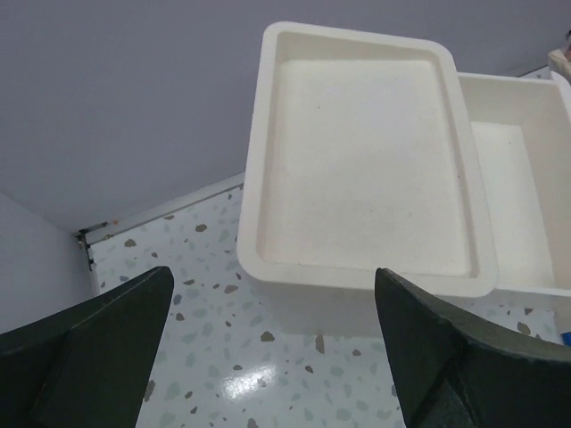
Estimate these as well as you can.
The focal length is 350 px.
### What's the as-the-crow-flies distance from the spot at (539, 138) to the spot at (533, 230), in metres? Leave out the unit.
0.109

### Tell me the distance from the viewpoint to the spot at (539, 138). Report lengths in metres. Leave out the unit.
0.392

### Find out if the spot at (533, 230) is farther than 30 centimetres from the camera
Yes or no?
Yes

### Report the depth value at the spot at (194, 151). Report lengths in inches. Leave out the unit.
20.8

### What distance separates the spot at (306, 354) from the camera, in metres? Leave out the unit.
0.473

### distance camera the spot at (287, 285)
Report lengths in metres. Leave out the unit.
0.248

